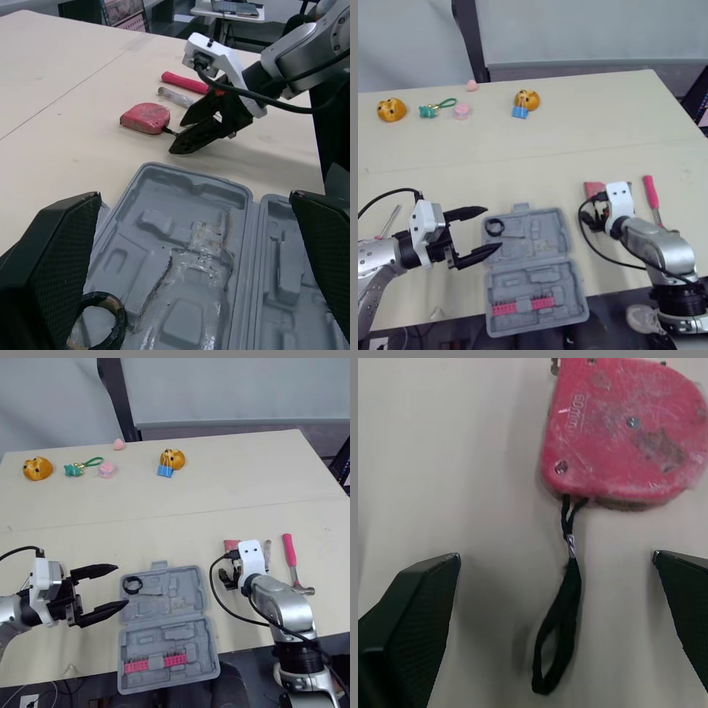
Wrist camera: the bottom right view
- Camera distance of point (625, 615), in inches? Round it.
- Roughly 4 in
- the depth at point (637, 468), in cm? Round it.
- Roughly 10 cm
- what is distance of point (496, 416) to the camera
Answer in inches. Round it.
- Roughly 5 in
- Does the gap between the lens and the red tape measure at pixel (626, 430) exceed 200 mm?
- No
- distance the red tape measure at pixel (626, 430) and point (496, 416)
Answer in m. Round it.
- Roughly 0.05 m
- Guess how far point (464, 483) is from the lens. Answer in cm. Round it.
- Roughly 11 cm
